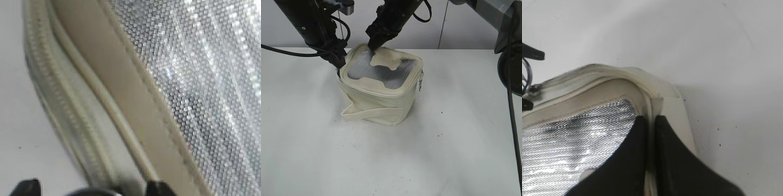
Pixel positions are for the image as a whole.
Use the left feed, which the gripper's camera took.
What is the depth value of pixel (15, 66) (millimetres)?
Maybe 266 mm.
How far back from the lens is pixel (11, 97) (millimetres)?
I'd estimate 267 mm.
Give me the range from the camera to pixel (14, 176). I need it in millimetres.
269 mm.
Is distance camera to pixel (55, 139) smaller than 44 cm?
Yes.
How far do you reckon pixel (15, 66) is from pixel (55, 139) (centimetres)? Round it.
About 5 cm apart.
